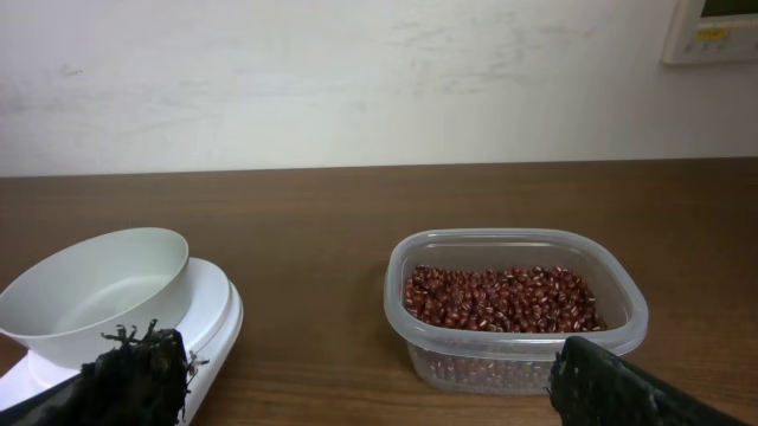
(1) To slide the scale at (209, 326) toward the centre of the photo, which side of it should I push, left or right?
Solution: Left.
(2) If the picture stays fixed, which way must the frame move to put the scale at (209, 326) in the centre, right or left?
Solution: Left.
